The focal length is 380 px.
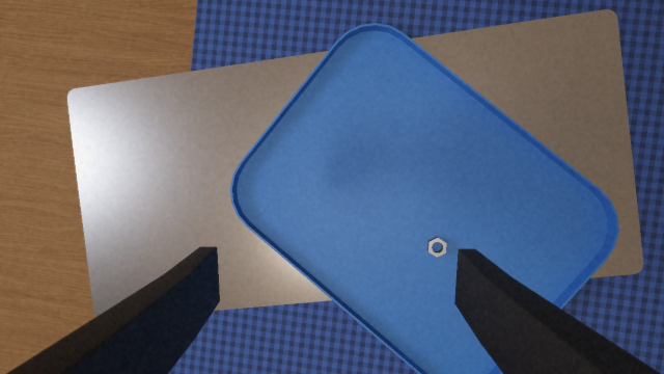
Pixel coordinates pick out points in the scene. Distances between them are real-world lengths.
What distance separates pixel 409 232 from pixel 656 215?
0.224m

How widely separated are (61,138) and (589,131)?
135.0cm

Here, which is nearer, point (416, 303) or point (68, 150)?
point (416, 303)

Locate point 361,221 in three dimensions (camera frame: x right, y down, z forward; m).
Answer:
(0.029, 0.034, 0.363)

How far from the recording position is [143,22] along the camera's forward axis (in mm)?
1128

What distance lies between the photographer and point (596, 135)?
34.5 cm

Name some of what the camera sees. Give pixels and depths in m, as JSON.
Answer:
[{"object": "tray", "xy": [409, 183], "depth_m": 0.358}, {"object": "nut", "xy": [439, 251], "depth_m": 0.352}]

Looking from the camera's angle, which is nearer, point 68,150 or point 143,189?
point 143,189

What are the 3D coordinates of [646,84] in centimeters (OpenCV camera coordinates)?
(28.7, -9.3, 34.2)

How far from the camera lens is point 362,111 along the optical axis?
1.184 ft

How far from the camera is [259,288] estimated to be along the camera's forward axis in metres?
0.377

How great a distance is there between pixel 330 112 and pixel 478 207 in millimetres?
167

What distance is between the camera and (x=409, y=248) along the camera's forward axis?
0.360 meters

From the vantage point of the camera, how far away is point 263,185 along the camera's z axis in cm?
37.1

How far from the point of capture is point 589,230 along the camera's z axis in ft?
1.131

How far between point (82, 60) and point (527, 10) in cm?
125.7

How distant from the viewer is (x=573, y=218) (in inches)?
13.61
